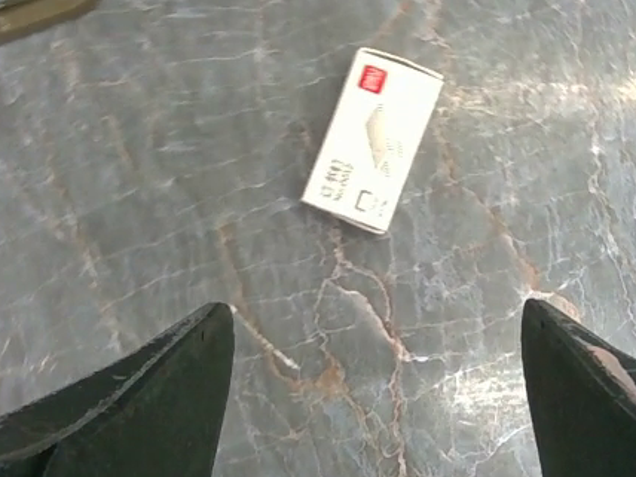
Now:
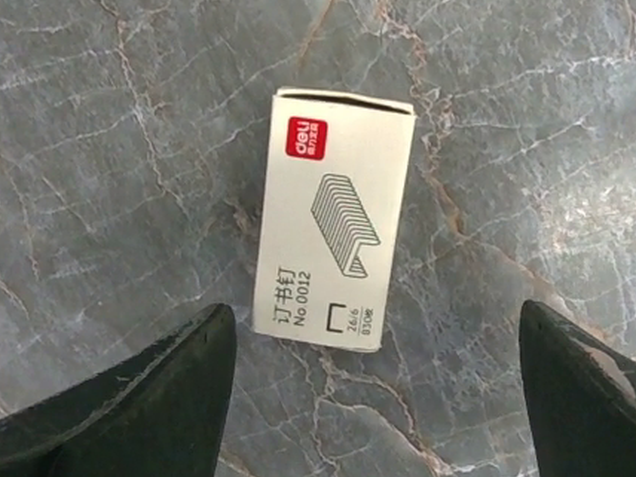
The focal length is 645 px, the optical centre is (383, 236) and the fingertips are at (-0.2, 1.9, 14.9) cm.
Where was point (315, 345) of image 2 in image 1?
[341, 223]
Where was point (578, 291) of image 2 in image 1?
[522, 235]
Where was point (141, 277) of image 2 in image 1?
[224, 162]
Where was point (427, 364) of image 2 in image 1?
[409, 269]
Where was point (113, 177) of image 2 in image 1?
[227, 89]
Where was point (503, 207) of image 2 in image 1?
[481, 166]
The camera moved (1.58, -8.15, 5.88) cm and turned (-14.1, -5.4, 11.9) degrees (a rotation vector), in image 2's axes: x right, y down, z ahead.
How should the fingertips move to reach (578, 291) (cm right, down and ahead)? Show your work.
Match in image 1: (522, 235)
Lens distortion: small
Without the rotation = (522, 235) rotated by (14.1, 5.4, -11.9) degrees = (573, 34)
Disparity in y = 34 − 291 = -257 px
Pixels from centre = 34 − 236 = -202 px
Depth = (focal length × move down − pixels from centre × move ahead) / disparity = (645 × (-8.15) − (-202) × 5.88) / (-257) = (-5256.75 − (-1187.76)) / (-257) = -4068.99 / (-257) = 15.8 cm
Right of the camera = (x − centre x) × depth / focal length = (578 − 383) × 15.8 / 645 = 4.8 cm
Down from the camera = (y − centre y) × depth / focal length = (291 − 236) × 15.8 / 645 = 1.3 cm
Offset = (right, down, depth) − fingertips = (4.8, 1.3, 15.8) − (-0.2, 1.9, 14.9) = (5.0, -0.6, 0.9) cm
Between the fingers? no
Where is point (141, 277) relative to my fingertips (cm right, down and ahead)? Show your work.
Match in image 1: (224, 162)
Lens distortion: small
Without the rotation = (224, 162) rotated by (14.1, 5.4, -11.9) degrees = (251, 28)
Disparity in y = 28 − 277 = -249 px
Pixels from centre = 28 − 236 = -208 px
Depth = (focal length × move down − pixels from centre × move ahead) / disparity = (645 × (-8.15) − (-208) × 5.88) / (-249) = (-5256.75 − (-1223.04)) / (-249) = -4033.71 / (-249) = 16.2 cm
Right of the camera = (x − centre x) × depth / focal length = (141 − 383) × 16.2 / 645 = -6.1 cm
Down from the camera = (y − centre y) × depth / focal length = (277 − 236) × 16.2 / 645 = 1.0 cm
Offset = (right, down, depth) − fingertips = (-6.1, 1.0, 16.2) − (-0.2, 1.9, 14.9) = (-5.9, -0.9, 1.3) cm
Between the fingers? no
